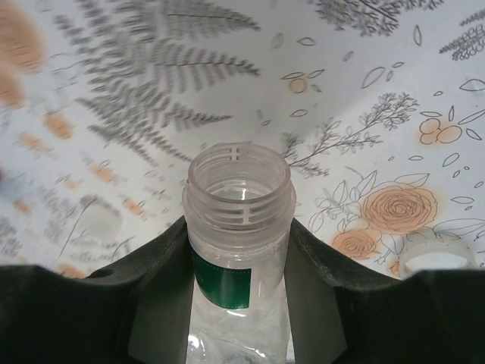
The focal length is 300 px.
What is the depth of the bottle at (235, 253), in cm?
11.5
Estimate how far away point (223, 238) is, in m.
0.102
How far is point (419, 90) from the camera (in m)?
0.125
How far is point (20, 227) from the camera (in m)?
0.317
